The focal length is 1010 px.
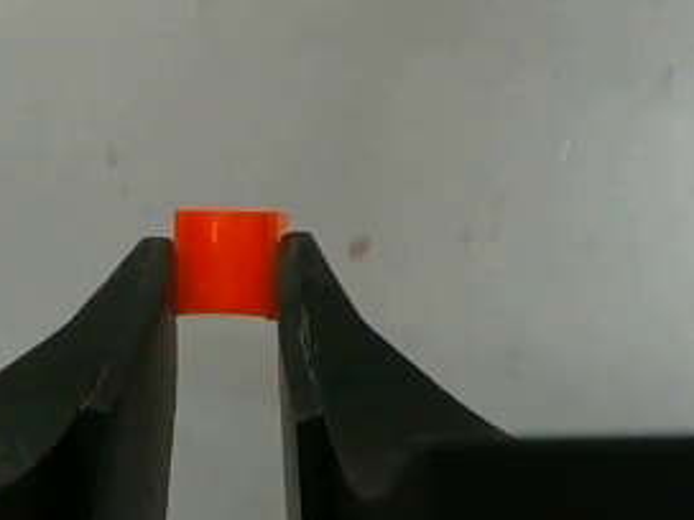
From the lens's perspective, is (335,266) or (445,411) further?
(335,266)

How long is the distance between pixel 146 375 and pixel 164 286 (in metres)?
0.02

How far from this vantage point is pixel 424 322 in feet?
0.77

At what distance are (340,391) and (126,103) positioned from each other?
0.19 meters

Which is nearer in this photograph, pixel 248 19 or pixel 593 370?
pixel 593 370

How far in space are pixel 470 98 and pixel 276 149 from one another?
4.9 centimetres

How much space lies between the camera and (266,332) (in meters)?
0.24

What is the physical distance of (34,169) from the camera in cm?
26.3

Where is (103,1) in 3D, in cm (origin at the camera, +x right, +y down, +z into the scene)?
(-6.6, -7.0, 26.3)

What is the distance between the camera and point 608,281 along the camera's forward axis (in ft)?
0.74

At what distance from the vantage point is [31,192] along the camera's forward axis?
0.26 m

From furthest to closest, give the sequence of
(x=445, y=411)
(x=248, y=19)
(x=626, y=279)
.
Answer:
(x=248, y=19)
(x=626, y=279)
(x=445, y=411)

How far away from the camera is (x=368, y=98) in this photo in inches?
9.55

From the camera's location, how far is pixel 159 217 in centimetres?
25.3

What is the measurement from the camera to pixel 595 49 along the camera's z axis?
0.757ft

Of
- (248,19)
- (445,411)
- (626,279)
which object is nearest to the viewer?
(445,411)

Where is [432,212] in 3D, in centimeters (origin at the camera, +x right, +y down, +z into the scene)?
(1.9, -1.1, 23.6)

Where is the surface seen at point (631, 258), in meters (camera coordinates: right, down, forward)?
(0.061, -0.001, 0.225)

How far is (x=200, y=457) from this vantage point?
9.59 inches

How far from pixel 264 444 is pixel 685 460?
0.21 m

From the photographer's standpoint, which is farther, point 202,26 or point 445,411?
point 202,26

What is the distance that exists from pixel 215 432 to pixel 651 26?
0.14 meters
